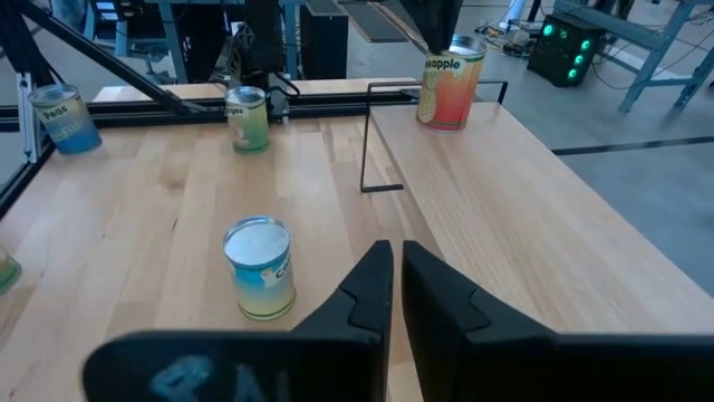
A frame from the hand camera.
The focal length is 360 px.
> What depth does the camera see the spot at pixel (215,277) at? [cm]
44.5 cm, roughly.
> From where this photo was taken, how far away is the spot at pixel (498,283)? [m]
It's roughly 0.281 m from the lens.
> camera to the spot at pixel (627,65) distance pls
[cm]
Around 312.8 cm.
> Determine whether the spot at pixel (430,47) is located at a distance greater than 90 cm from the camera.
nope
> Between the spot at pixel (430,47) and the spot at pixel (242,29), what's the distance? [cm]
My estimate is 38.7 cm.
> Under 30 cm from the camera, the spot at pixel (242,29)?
nope
